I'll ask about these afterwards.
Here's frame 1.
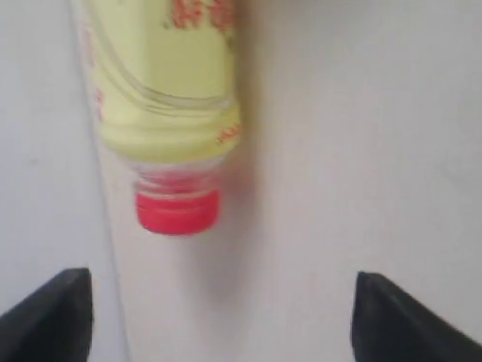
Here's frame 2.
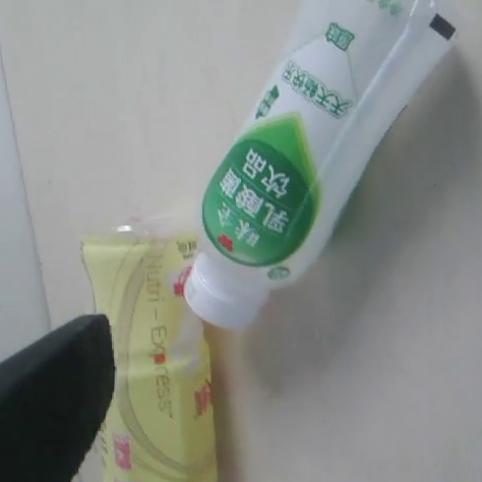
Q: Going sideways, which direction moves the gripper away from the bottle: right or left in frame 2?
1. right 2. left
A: 2
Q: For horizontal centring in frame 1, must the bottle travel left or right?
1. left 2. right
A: 2
